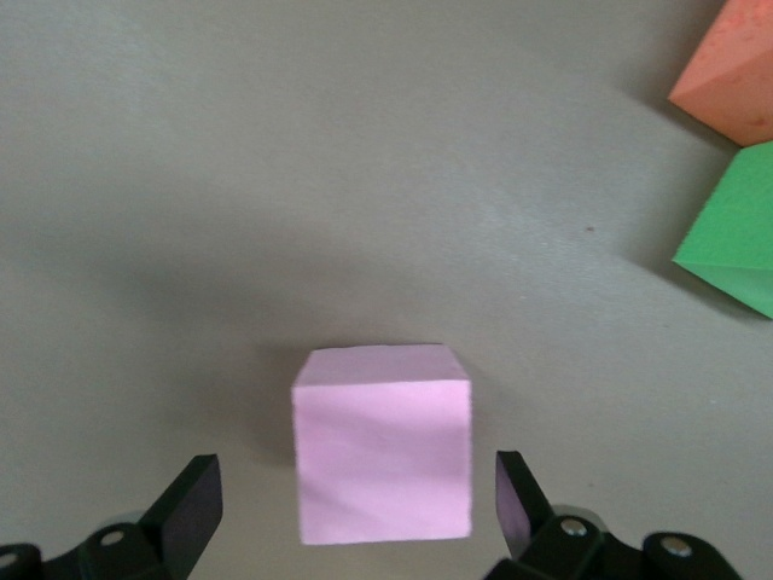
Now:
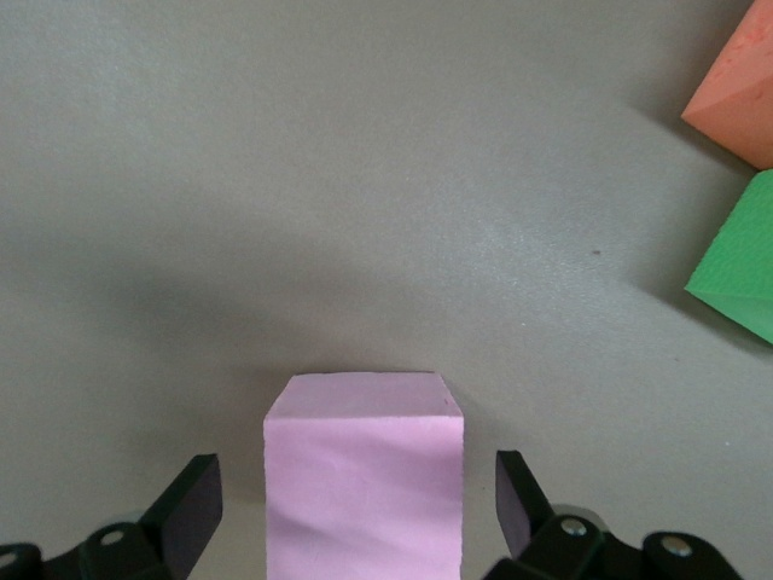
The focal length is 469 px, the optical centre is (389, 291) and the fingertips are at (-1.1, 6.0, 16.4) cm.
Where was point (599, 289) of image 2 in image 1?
[593, 263]
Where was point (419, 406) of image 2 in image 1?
[430, 373]
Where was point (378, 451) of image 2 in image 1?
[394, 412]
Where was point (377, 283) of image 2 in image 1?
[387, 263]
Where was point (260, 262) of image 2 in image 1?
[278, 247]
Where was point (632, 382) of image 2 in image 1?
[624, 348]
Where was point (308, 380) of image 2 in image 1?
[328, 353]
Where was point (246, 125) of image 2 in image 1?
[262, 120]
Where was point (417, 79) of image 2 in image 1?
[419, 71]
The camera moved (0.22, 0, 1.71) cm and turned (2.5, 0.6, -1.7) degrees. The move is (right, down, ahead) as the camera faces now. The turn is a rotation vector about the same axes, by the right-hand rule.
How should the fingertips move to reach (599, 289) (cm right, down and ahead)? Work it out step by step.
Match in image 1: (593, 263)
Lens distortion: small
With the camera's turn undone = (593, 263) rotated by (-2.5, -0.6, 1.7) degrees = (587, 290)
Parallax in x = 587 − 599 = -12 px
Pixels from centre = 587 − 389 = 198 px
Depth = (focal length × move right − pixels from centre × move ahead) ÷ parallax = (469 × 0.22 − 198 × 1.71) ÷ (-12) = (103.18 − 338.58) ÷ (-12) = -235.4 ÷ (-12) = 19.6 cm
Right of the camera = (x − centre x) × depth ÷ focal length = (599 − 389) × 19.6 ÷ 469 = 8.8 cm
Down from the camera = (y − centre y) × depth ÷ focal length = (289 − 291) × 19.6 ÷ 469 = -0.1 cm
From the fingertips = (right, down, depth) − fingertips = (8.8, -0.1, 19.6) − (-1.1, 6.0, 16.4) = (9.9, -6.1, 3.2) cm
Between the fingers? no
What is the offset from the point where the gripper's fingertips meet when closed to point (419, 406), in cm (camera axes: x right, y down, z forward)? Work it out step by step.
Match in image 1: (430, 373)
Lens distortion: small
With the camera's turn undone = (430, 373) rotated by (-2.5, -0.6, 1.7) degrees = (423, 395)
Parallax in y = 395 − 406 = -11 px
Pixels from centre = 395 − 291 = 104 px
Depth = (focal length × move down − pixels from centre × move ahead) ÷ parallax = (469 × 0 − 104 × 1.71) ÷ (-11) = (0 − 177.84) ÷ (-11) = -177.84 ÷ (-11) = 16.2 cm
Right of the camera = (x − centre x) × depth ÷ focal length = (419 − 389) × 16.2 ÷ 469 = 1.0 cm
Down from the camera = (y − centre y) × depth ÷ focal length = (406 − 291) × 16.2 ÷ 469 = 4.0 cm
From the fingertips = (right, down, depth) − fingertips = (1.0, 4.0, 16.2) − (-1.1, 6.0, 16.4) = (2.1, -2.0, -0.2) cm
Between the fingers? no
